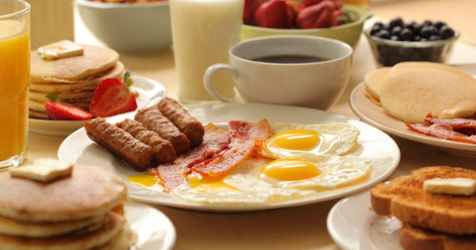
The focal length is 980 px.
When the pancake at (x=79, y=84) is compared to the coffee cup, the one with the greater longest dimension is the coffee cup.
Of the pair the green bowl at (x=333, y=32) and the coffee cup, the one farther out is the green bowl.
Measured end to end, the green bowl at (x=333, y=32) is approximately 13.1 cm.
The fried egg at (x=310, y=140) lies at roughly 80.9 cm from the camera.
